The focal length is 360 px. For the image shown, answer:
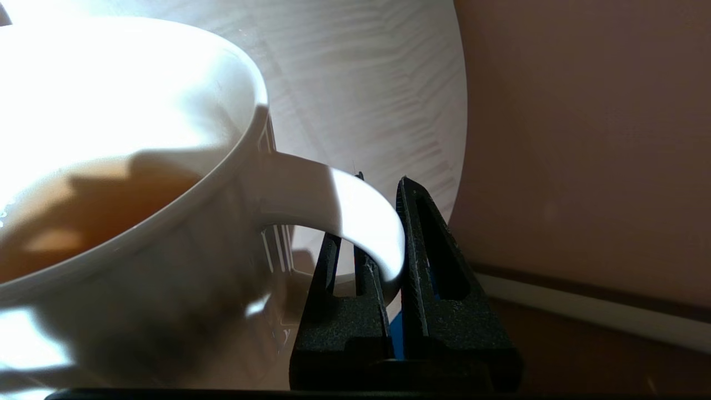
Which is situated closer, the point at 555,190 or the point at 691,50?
the point at 691,50

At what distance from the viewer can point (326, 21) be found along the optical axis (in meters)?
0.32

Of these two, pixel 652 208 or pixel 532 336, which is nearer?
pixel 652 208

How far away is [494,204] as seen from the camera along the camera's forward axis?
0.59 m

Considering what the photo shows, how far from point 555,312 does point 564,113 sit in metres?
0.34

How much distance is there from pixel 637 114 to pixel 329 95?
1.077 feet

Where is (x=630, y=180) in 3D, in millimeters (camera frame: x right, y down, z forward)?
(326, -24, 415)

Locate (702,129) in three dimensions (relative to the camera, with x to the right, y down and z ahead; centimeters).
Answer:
(34.1, -7.0, 34.2)

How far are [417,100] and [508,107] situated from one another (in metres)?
0.17

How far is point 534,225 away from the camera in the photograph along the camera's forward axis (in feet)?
1.81

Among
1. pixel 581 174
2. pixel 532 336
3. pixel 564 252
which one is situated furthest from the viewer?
pixel 532 336

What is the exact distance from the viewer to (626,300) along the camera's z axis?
495 millimetres

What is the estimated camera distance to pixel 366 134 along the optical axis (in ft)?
1.10

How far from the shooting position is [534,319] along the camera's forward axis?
24.19 inches

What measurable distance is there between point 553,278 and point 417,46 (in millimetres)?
441

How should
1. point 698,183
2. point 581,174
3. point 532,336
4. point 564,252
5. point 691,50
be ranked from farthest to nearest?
point 532,336 > point 564,252 > point 581,174 > point 698,183 > point 691,50

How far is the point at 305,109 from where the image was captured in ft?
0.98

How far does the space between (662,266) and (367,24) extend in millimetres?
469

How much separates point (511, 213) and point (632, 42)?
0.29 m

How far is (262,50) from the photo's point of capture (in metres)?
0.28

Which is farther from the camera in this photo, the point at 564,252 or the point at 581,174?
the point at 564,252

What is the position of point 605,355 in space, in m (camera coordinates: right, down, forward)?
(0.378, 0.234, 0.529)

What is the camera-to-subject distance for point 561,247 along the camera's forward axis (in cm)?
53.8
